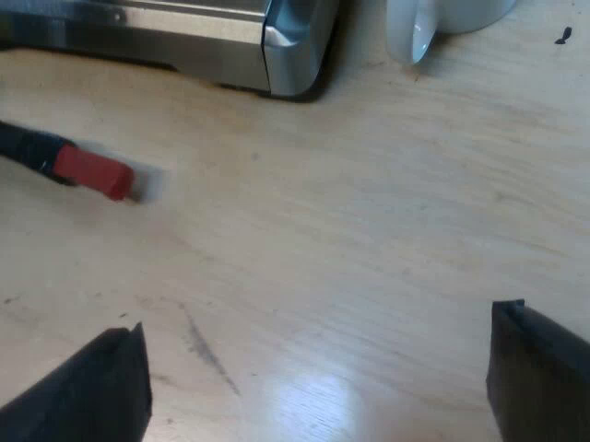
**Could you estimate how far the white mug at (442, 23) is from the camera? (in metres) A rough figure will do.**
It's 0.33 metres away.

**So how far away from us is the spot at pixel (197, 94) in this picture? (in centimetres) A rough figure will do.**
That's 37 centimetres.

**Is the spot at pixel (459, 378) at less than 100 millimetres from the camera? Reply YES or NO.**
NO.

